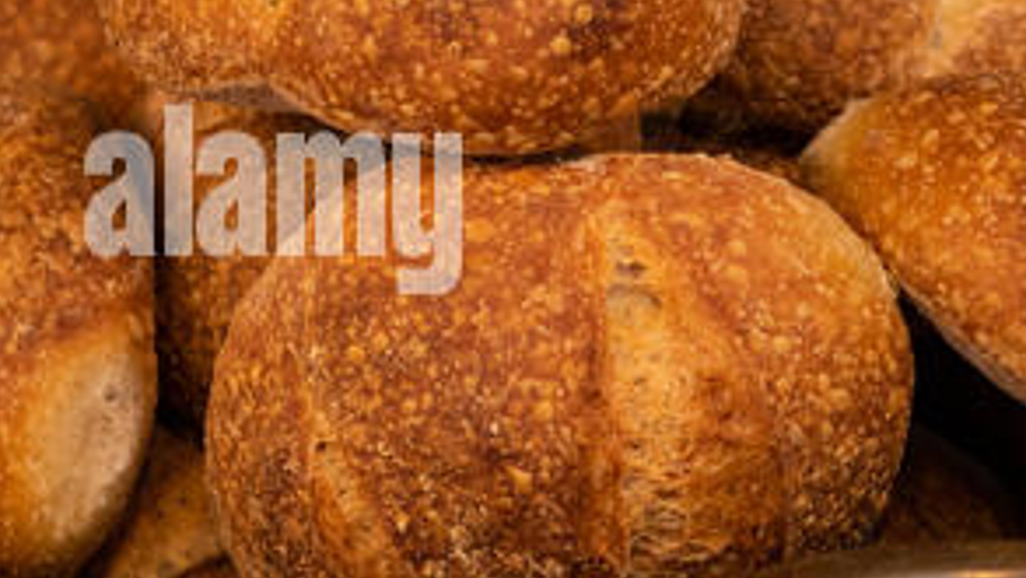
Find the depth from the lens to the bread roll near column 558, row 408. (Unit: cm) 59.6 centimetres
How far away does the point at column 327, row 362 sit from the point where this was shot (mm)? 617 millimetres
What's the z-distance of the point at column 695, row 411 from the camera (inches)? 23.5 inches
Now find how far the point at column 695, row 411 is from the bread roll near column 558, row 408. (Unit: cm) 3.3 centimetres
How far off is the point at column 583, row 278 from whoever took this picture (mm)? 603 millimetres
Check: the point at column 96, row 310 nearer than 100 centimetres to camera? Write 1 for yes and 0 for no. 1
